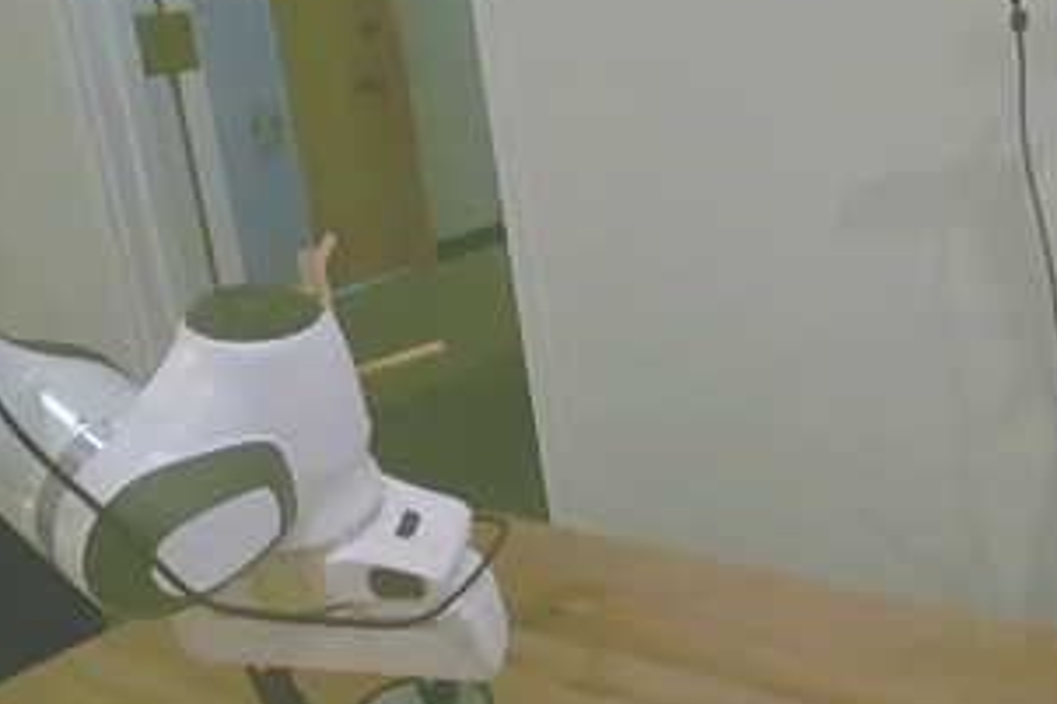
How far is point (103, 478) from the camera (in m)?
0.65
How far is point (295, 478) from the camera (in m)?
0.70
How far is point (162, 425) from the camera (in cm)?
66.0
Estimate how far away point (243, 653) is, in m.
0.83
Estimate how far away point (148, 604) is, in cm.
65.6
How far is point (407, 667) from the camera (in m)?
0.81
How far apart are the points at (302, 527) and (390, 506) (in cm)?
6.3
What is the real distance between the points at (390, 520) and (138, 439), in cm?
16.1
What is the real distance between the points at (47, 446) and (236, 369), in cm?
10.3
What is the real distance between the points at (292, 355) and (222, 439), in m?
0.05
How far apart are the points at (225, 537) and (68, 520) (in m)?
0.07
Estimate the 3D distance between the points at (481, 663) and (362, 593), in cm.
8.9
